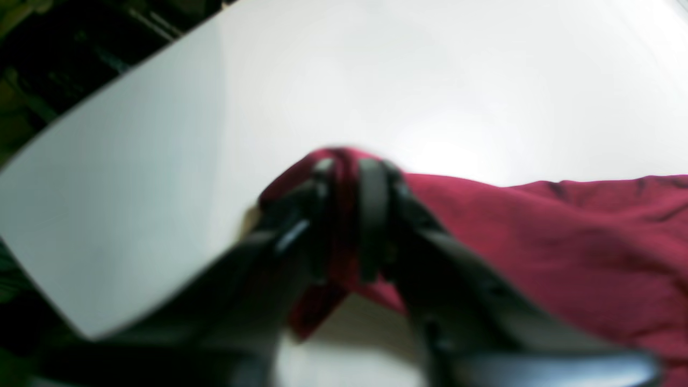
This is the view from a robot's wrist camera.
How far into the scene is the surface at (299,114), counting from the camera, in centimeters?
21.1 cm
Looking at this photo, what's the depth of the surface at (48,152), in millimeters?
176 mm
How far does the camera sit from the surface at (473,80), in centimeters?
24.8 cm
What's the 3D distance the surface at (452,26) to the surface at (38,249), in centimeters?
34.5 cm
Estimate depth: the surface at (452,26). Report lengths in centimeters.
27.2 cm
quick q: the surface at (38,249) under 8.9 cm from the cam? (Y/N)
N
